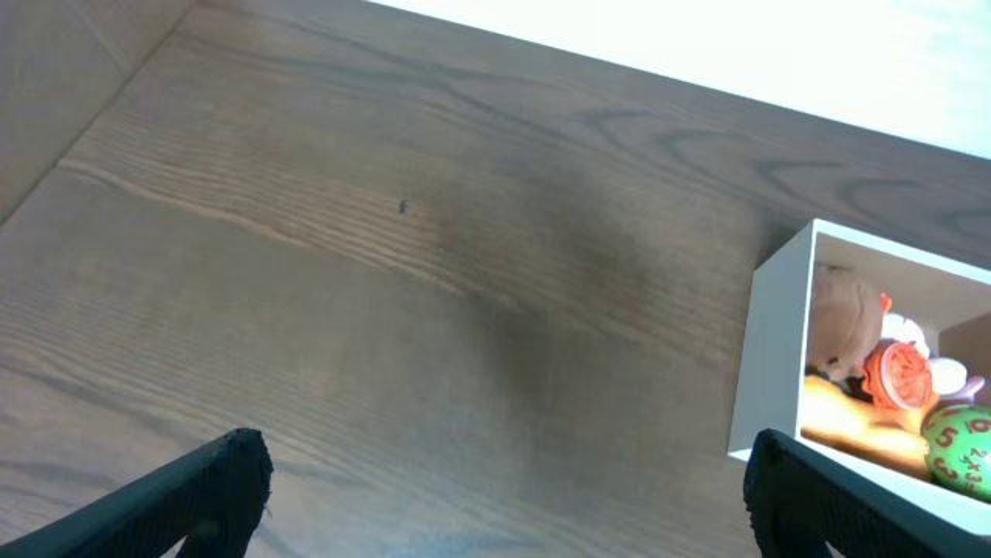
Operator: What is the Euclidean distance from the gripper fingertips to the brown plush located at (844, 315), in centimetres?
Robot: 40.2 cm
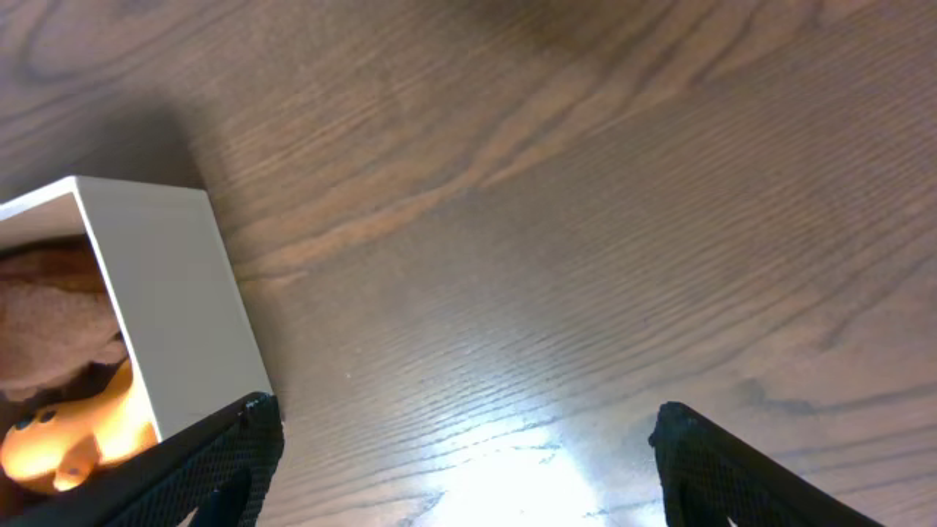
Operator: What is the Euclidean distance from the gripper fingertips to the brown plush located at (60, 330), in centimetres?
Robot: 33.7 cm
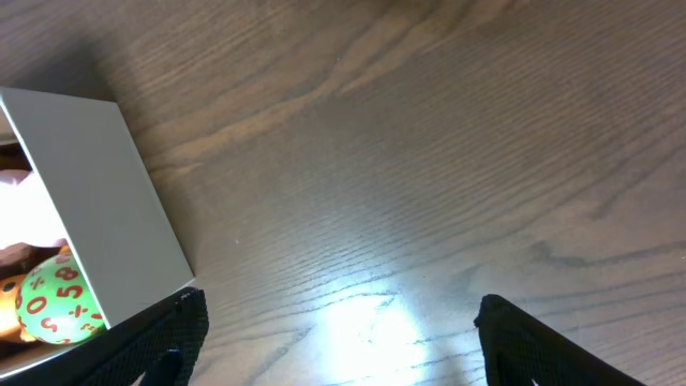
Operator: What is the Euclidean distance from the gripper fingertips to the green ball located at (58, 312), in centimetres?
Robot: 25.3 cm
